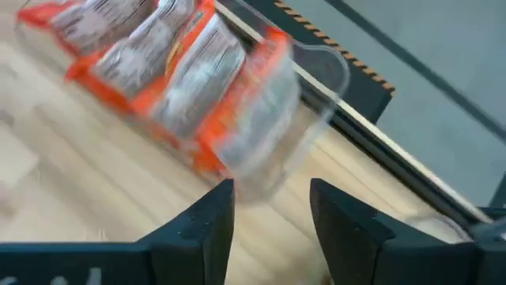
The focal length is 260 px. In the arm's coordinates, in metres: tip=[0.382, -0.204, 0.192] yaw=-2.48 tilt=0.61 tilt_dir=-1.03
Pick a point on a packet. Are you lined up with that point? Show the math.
Packet: at (243, 129)
Spot straight below the gripper: (246, 200)
Gap right in the image ≈ -0.009 m
Gap up in the image ≈ 0.059 m
Image right, in the arm's axes = (cos(yaw), sin(yaw)) = (cos(-2.48), sin(-2.48)) = (-0.789, -0.614)
Image up, in the arm's axes = (-sin(yaw), cos(yaw)) = (0.614, -0.789)
Move = gap right × image right + gap up × image up = -0.009 × (-0.789, -0.614) + 0.059 × (0.614, -0.789) = (0.043, -0.041) m
New position = tip + move = (0.382, -0.204) + (0.043, -0.041) = (0.425, -0.245) m
Distance to move = √(0.043² + (-0.041)²) = 0.059 m
Lined up (within 0.02 m)? 0.059 ≥ 0.02, so no
